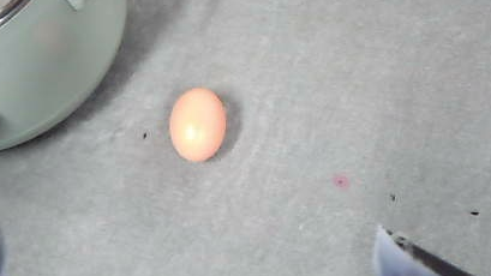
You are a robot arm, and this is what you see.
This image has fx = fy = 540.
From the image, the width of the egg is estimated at 4.1cm.
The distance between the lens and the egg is 39.4cm.
